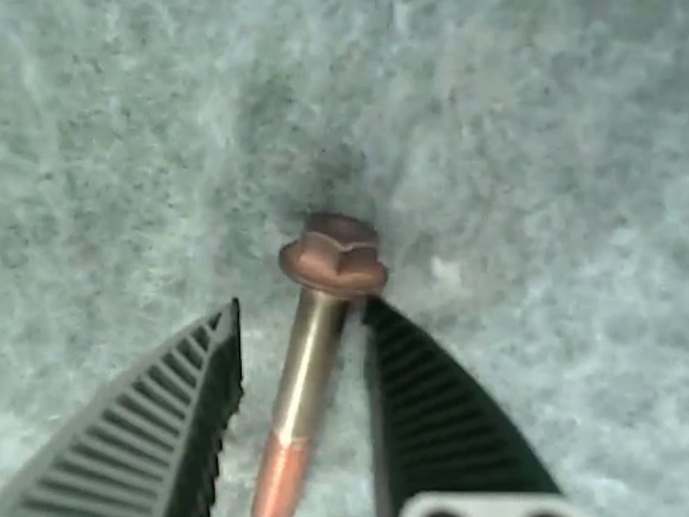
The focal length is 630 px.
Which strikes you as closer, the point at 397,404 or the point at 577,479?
the point at 397,404

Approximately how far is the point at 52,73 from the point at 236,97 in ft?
0.112

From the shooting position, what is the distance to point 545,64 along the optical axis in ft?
0.367

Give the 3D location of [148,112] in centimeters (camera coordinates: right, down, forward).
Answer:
(-3.6, -2.7, 11.4)

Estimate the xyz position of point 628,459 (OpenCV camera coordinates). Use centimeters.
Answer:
(5.9, 4.2, 13.6)

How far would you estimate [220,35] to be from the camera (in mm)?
110

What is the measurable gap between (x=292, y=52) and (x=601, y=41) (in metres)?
0.053

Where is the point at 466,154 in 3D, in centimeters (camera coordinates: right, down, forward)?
(2.2, -1.9, 11.6)

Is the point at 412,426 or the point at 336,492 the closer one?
the point at 412,426

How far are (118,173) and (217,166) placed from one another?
1.9cm

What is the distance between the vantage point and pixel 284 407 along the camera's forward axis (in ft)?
0.417

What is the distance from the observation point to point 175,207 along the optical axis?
12.0 centimetres

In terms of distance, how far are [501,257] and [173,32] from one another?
0.073 meters

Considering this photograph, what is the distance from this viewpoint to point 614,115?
0.372ft

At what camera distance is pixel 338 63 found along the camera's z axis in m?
0.111

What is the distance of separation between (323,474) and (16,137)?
95 mm

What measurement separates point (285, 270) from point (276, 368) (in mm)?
27

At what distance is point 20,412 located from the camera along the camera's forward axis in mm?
138

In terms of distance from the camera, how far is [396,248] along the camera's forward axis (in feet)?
0.400

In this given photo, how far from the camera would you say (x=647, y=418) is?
133 millimetres
